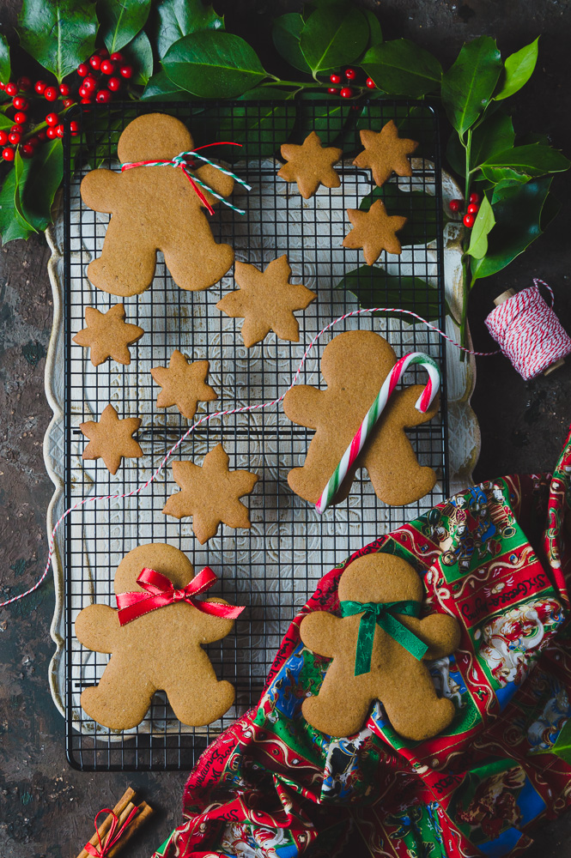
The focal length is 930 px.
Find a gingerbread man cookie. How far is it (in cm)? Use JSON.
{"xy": [379, 652], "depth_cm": 62.7}
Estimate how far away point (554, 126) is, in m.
0.737
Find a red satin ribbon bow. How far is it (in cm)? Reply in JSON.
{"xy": [170, 596], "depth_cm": 64.2}
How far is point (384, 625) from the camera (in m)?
0.627
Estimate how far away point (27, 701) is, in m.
0.725
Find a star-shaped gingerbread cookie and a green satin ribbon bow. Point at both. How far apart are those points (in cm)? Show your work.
Star-shaped gingerbread cookie: at (210, 494), depth ~ 65.6 cm
Green satin ribbon bow: at (385, 624), depth ~ 62.7 cm
Gap in the image plane ~ 14.8 cm
Depth gap = 65.6 - 62.7 = 2.9 cm
Straight-line distance = sqrt(gap in the image plane**2 + depth gap**2) = sqrt(14.8**2 + 2.9**2) = 15.1 cm
